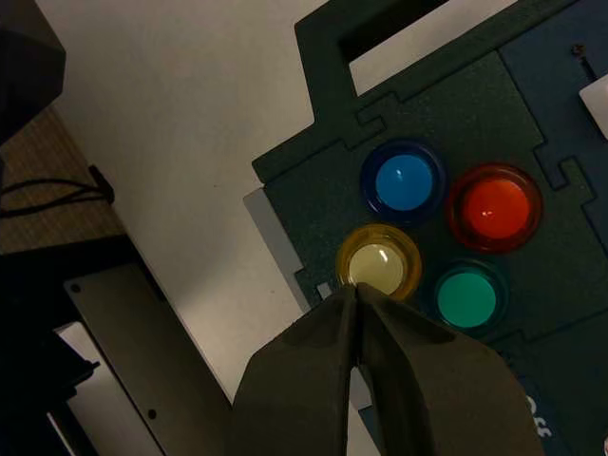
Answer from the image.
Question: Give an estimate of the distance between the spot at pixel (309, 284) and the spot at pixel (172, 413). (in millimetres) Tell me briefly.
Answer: About 328mm, straight-line.

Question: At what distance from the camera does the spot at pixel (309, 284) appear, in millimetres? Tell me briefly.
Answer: Looks like 163mm.

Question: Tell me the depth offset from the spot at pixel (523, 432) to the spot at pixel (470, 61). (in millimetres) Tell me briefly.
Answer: The spot at pixel (470, 61) is 72mm farther back.

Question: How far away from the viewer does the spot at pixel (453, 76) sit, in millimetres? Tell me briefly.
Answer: Around 140mm.

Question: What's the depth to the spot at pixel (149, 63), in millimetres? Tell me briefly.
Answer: It's roughly 269mm from the lens.

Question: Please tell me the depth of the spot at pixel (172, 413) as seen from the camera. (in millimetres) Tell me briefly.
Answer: Roughly 413mm.

